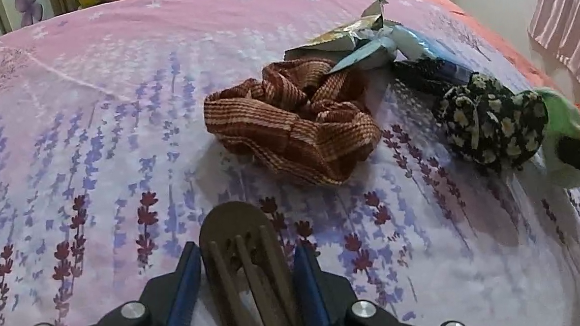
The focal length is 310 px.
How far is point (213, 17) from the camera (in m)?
0.28
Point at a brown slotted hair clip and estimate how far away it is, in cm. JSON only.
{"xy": [264, 313], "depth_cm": 9.7}
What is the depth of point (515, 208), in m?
0.14
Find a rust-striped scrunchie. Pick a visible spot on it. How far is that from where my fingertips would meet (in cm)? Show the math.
Where the fingertips would meet: at (247, 258), depth ≈ 13.1 cm
Rust-striped scrunchie: at (293, 117), depth ≈ 13.3 cm
Forward = object depth - fingertip depth = 13.3 - 13.1 = 0.2 cm
Right of the fingertips ≈ 2.0 cm
Down from the fingertips ≈ -6.1 cm
Straight-line distance = √(forward² + right² + down²) = √(0.2² + 2.0² + (-6.1)²) = 6.4 cm
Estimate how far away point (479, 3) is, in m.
1.95
